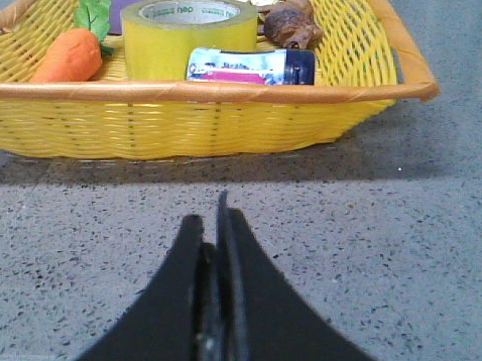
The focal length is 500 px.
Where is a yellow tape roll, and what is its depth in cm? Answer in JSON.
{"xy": [190, 36], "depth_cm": 35.5}
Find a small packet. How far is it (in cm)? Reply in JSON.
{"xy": [249, 67], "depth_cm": 30.0}
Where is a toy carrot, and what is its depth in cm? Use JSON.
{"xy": [71, 54], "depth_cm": 38.0}
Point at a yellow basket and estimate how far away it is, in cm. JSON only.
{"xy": [167, 118], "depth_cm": 26.1}
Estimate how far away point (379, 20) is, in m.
0.328
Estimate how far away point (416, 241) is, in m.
0.232
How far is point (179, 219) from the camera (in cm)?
25.5
